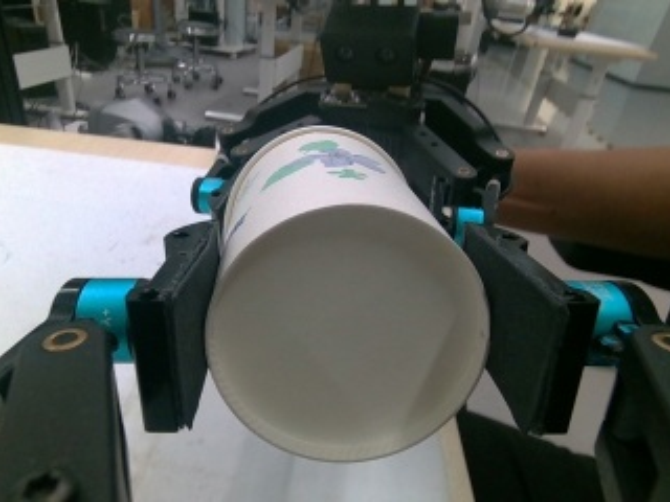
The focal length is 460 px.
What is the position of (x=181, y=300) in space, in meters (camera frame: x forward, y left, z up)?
(0.076, 0.026, -0.008)

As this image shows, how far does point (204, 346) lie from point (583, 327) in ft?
0.217

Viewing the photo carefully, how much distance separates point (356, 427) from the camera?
0.296ft

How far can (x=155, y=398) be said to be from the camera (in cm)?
7.7

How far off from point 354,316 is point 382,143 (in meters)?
0.141

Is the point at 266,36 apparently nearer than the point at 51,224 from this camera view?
No

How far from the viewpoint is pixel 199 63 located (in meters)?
3.628

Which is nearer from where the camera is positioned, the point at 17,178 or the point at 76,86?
the point at 17,178

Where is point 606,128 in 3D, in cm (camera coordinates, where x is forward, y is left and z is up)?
(338.8, -193.0, 87.6)

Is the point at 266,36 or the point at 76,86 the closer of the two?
the point at 266,36

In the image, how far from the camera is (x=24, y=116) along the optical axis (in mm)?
1192

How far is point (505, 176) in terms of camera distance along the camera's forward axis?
0.188 m

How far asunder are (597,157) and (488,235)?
0.260m

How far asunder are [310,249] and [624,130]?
4.012 metres

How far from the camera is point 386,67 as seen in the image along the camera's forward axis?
0.202m

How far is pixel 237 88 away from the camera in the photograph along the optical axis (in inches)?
133.98

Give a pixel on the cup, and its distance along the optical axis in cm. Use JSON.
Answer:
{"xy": [348, 335], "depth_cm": 8.7}

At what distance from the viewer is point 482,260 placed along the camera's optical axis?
100 millimetres
